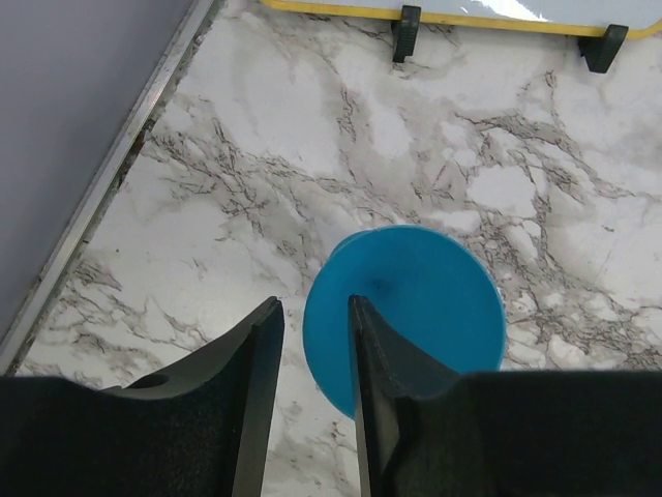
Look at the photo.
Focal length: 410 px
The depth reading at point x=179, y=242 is 32.3 cm.
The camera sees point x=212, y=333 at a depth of 32.8 cm.
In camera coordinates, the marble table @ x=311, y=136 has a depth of 31.9 cm.
